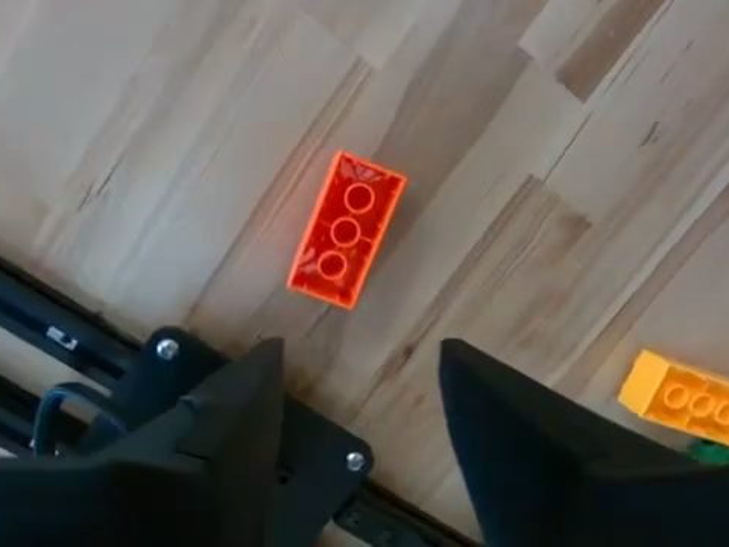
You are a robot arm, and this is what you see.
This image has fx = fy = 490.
Of two statements, 'the yellow block near (678, 395) is left of the centre' and 'the yellow block near (678, 395) is right of the centre', which is true, the first or the second? -> the second
Which object has less sideways clearance from the picture's right border, the orange-red block near (363, 187) or the yellow block near (678, 395)? -> the yellow block
